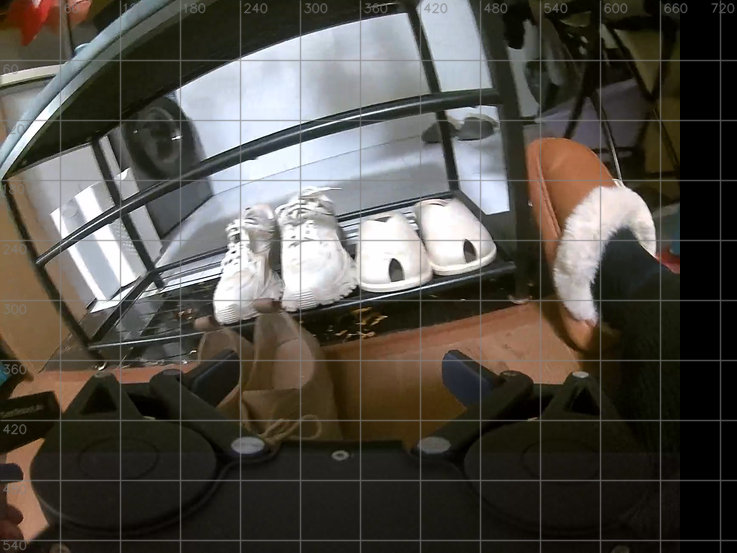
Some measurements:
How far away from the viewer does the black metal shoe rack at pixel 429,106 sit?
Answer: 26.7 cm
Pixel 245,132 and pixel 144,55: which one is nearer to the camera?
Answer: pixel 144,55
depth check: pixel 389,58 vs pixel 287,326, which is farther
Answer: pixel 389,58
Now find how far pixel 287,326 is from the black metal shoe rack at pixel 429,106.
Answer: 25.5 cm
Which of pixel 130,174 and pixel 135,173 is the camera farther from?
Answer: pixel 135,173
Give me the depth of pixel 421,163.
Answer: 105.9 cm
